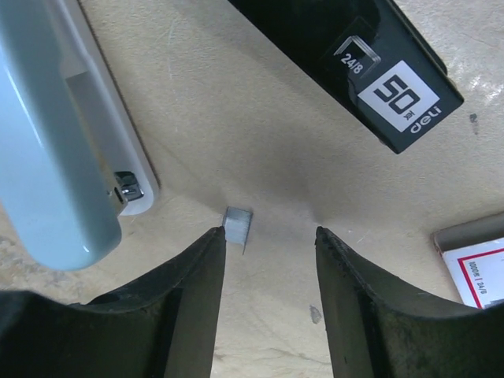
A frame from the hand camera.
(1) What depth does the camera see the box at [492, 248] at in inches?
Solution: ~5.3 inches
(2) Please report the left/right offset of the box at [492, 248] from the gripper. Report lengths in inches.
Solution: Right 3.5 inches
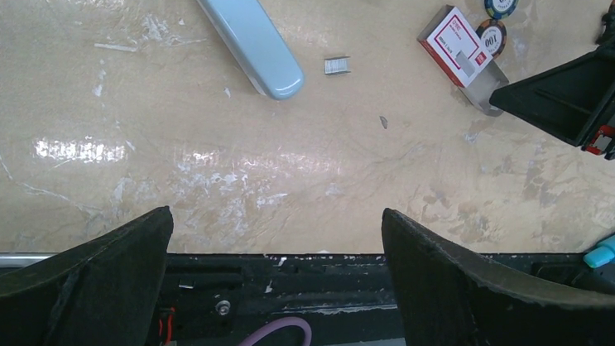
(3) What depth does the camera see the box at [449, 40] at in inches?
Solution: ~12.2 inches
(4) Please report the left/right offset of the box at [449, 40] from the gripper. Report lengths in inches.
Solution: Right 5.6 inches
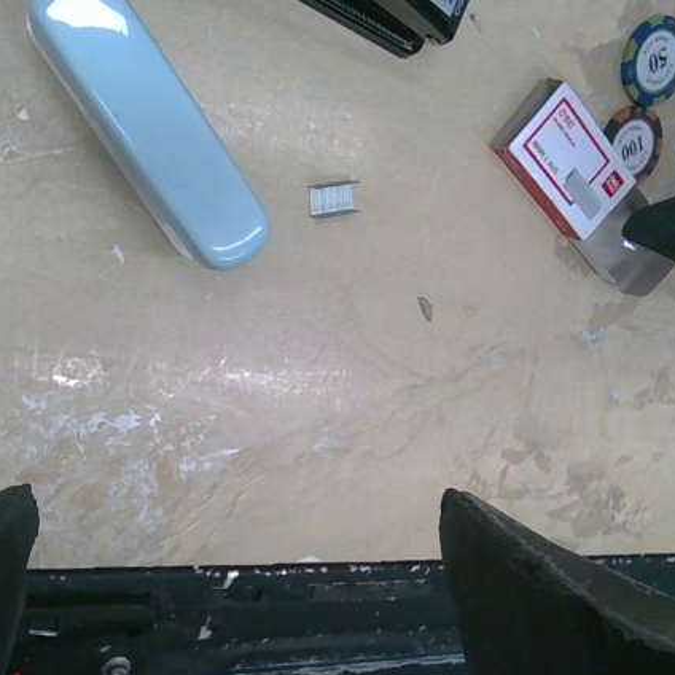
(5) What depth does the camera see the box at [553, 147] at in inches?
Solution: ~12.0 inches
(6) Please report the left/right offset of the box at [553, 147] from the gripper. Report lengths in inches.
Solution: Right 5.2 inches
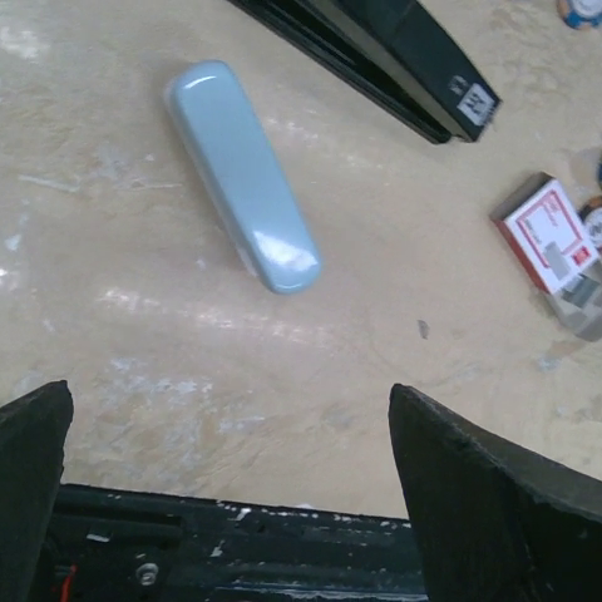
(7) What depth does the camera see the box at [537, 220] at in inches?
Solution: ~12.2 inches
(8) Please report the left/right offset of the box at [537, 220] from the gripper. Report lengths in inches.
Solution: Right 6.7 inches
